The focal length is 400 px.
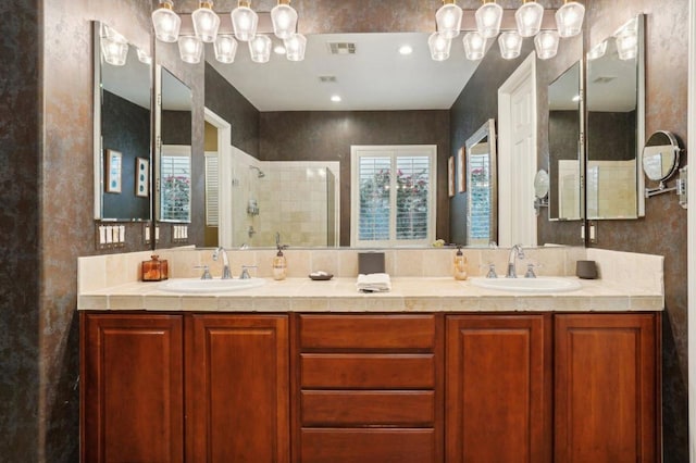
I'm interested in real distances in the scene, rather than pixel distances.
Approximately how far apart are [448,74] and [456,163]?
0.51 metres

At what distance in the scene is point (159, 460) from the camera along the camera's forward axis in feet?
5.68

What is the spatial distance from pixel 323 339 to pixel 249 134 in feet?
4.18

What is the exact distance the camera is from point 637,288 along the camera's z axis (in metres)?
1.79

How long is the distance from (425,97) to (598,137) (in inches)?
37.1

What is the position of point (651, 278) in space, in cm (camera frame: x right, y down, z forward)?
(130, 20, 173)

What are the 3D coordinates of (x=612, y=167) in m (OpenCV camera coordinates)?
(1.35, -0.32, 2.06)

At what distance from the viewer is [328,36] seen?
7.54 ft

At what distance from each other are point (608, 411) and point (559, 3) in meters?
2.13

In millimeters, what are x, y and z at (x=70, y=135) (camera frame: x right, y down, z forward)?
(-1183, -410, 1718)

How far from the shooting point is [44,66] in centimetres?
159

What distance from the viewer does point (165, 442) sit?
1728 millimetres

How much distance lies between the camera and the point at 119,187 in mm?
2006

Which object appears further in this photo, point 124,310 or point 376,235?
point 376,235

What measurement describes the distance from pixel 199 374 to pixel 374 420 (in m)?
0.76

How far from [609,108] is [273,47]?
1.83 m

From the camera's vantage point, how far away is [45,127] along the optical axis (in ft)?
5.22

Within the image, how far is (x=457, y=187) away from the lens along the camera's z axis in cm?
227

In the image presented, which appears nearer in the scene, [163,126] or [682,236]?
[682,236]

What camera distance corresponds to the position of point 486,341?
167cm

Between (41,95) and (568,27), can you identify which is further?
(568,27)
